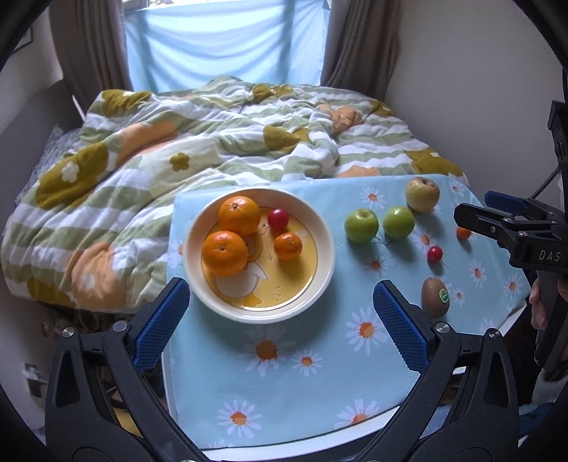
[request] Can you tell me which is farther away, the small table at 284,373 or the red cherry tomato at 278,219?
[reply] the red cherry tomato
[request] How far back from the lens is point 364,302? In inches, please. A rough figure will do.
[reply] around 11in
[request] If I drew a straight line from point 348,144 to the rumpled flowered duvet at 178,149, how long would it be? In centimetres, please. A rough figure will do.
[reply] around 64cm
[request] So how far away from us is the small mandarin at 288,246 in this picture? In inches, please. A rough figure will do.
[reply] around 11in
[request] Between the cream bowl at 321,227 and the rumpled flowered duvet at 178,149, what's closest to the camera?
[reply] the cream bowl
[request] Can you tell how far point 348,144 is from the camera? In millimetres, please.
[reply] around 826mm
